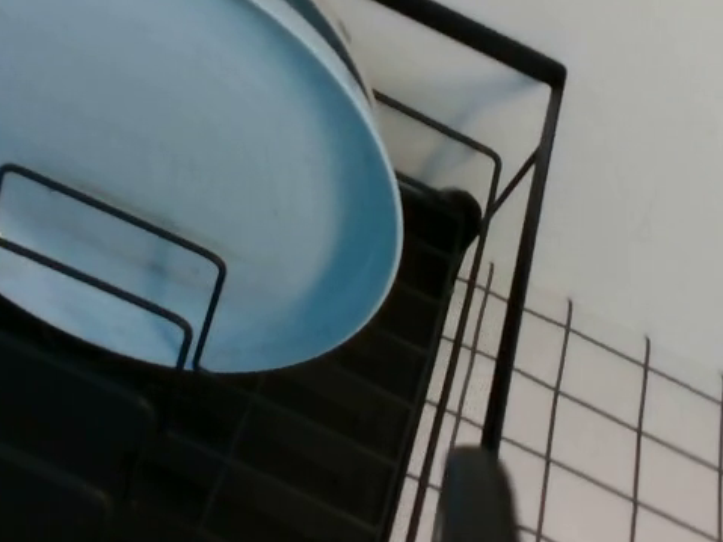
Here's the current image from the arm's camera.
Would you say the surface at [293, 369] or the table at [660, 459] is farther from the camera? Reply in plain English.
Farther: the table at [660, 459]
Let me know the depth of the surface at [132, 263]. Measure in centimeters. Reply in plain English.
Close to 37.4 cm.
Taking depth into account, what's the distance between the table at [660, 459] and the surface at [412, 292] in centimeters? Reply in plain English.
I'd say 16.9 cm.
does the camera sit more than 19 cm from the surface at [372, 338]
Write 1 for yes and 0 for no.
1
Along the viewing direction, how far away is the surface at [107, 304] in centimeters? Reply in plain English.
38.9 cm from the camera.
Need depth of the surface at [412, 292] from the camera. Measure in centimeters. Reply in plain English.
Estimated at 48.3 cm.
What is the depth value of the surface at [175, 224] in centimeters? Reply in plain English.
I'd estimate 36.3 cm.
What depth would a depth sensor at the camera report for the surface at [532, 97] in centimeters? Reply in plain English.
Its depth is about 45.1 cm.
